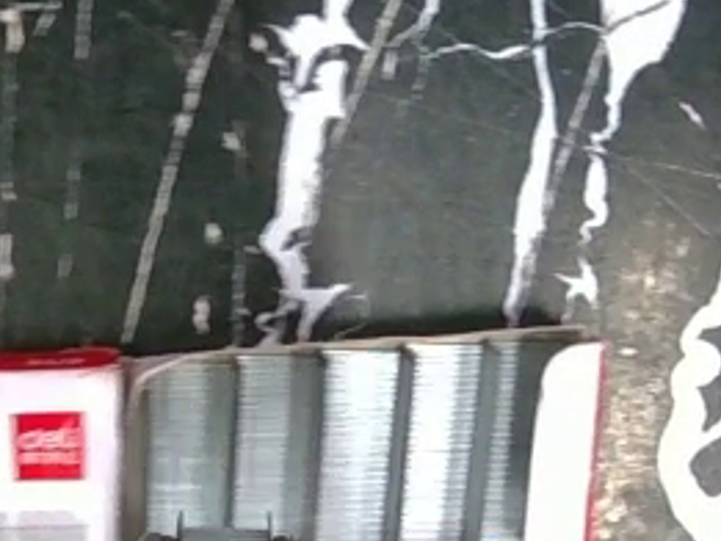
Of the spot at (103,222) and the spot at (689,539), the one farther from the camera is the spot at (689,539).
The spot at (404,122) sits 164 mm from the camera.
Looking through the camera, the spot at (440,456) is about 172 mm away.
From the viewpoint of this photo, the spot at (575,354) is 163 mm away.
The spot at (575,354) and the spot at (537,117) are 36 mm apart.
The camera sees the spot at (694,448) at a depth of 180 mm.
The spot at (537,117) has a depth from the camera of 168 mm.
